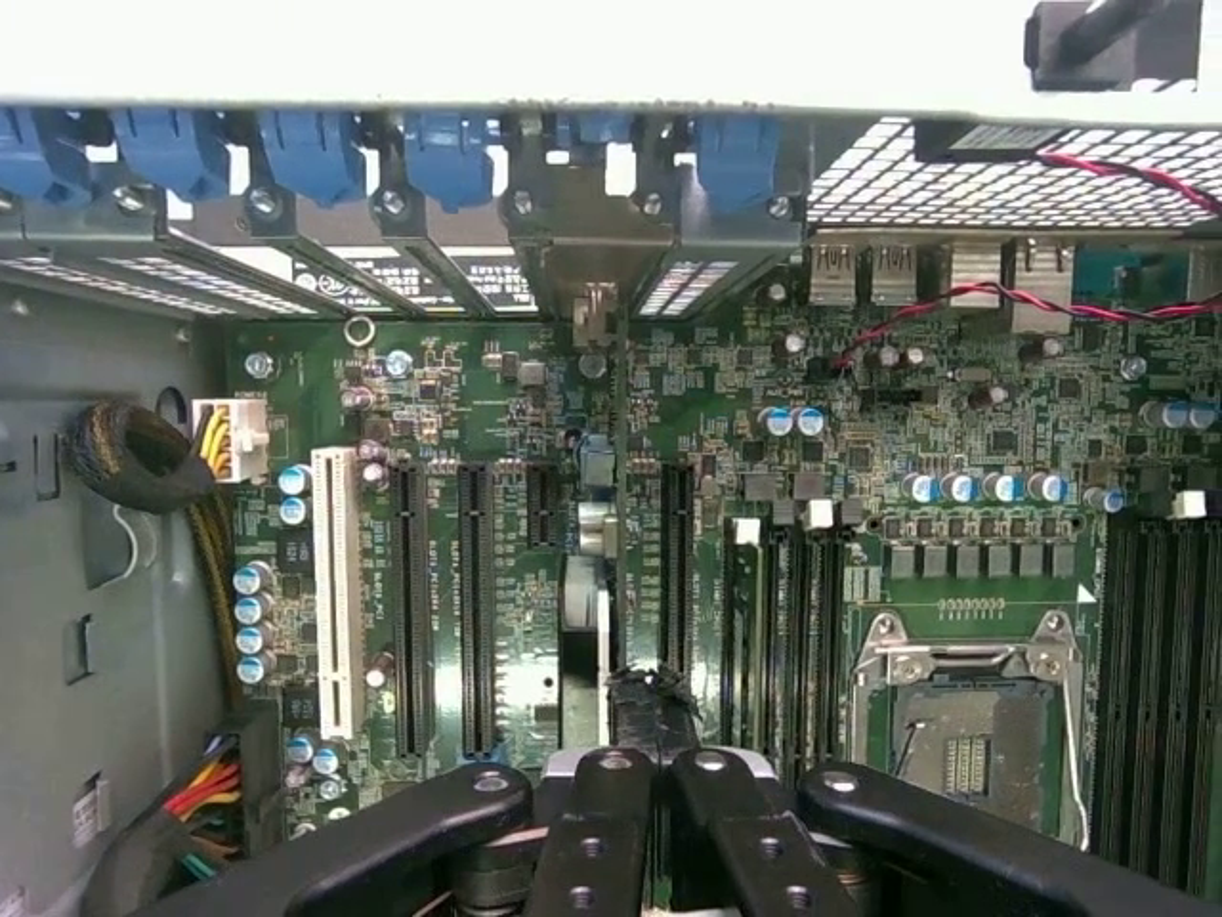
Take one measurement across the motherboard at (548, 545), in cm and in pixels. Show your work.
Actual span ≈ 27.4 cm
Edges: (238, 541), (1108, 555)
Span in the image = √((1108 − 238)² + (555 − 541)²) = 870 px
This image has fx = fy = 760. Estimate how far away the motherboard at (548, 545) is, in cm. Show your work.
Depth = focal length × actual span ÷ span in the image = 760 × 27.4 ÷ 870 = 23.9 cm
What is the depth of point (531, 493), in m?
0.229
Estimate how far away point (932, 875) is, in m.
0.084
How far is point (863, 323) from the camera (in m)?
0.228
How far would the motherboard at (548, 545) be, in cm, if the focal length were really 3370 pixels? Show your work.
Depth = focal length × actual span ÷ span in the image = 3370 × 27.4 ÷ 870 = 106.1 cm
